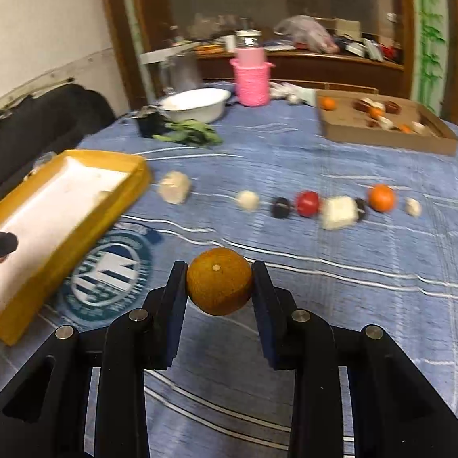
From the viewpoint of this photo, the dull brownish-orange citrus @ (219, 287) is 99 mm away.
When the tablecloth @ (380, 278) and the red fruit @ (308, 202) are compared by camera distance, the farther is the red fruit.
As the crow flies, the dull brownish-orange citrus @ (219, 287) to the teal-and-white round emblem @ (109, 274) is 189 mm.
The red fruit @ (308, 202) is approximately 30 mm in width.
